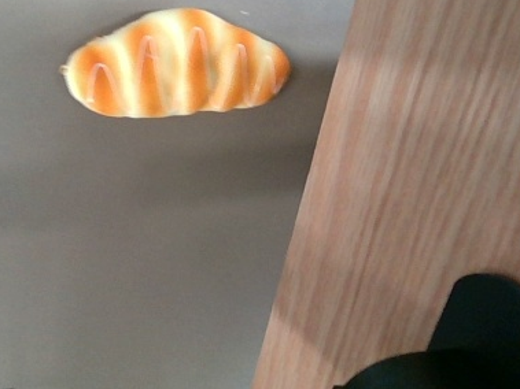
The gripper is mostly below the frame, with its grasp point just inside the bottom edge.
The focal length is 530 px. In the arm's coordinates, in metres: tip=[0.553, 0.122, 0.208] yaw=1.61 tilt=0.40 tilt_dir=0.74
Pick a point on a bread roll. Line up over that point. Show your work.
Bread roll: pixel (177, 65)
Going straight down, the gripper lands at: (104, 142)
Offset right in the picture ≈ 0.042 m
Offset up in the picture ≈ 0.054 m
Picture right, in the arm's axes = (cos(yaw), sin(yaw)) = (cos(1.61), sin(1.61)) = (-0.039, 0.999)
Picture up, in the arm's axes = (-sin(yaw), cos(yaw)) = (-0.999, -0.039)
Move = offset right · picture right + offset up · picture up = 0.042 · (-0.039, 0.999) + 0.054 · (-0.999, -0.039) = (-0.056, 0.040) m
Goal = tip + move = (0.553, 0.122) + (-0.056, 0.040) = (0.497, 0.162) m
Length of the move = √((-0.056)² + 0.040²) = 0.069 m
Lined up already (within 0.02 m)? 0.069 ≥ 0.02, so no
